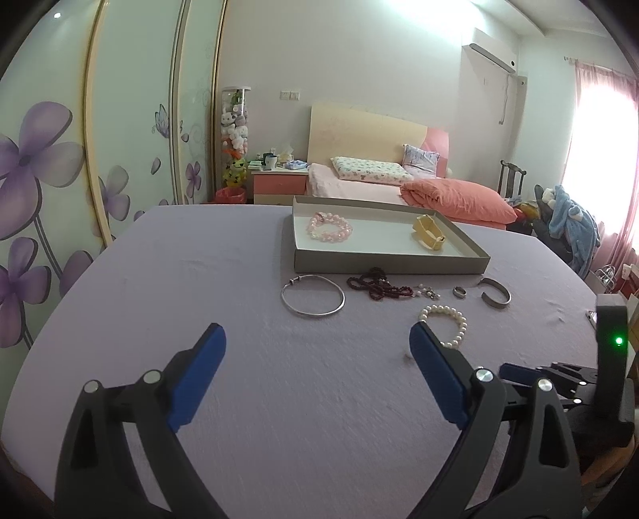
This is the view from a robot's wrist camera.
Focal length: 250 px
Query: Check whether the distance from the camera to point column 329, row 130 exceeds 90 centimetres. Return a boolean.
Result: True
Query: Of point column 329, row 126 and point column 385, row 376, which one is farther from the camera?
Result: Point column 329, row 126
Query: I want to know how far point column 434, row 153 is from point column 385, row 376. (in centimeters)
Result: 256 centimetres
Query: Distance of point column 112, row 310 from the lens, in centimeters?
Result: 21 centimetres
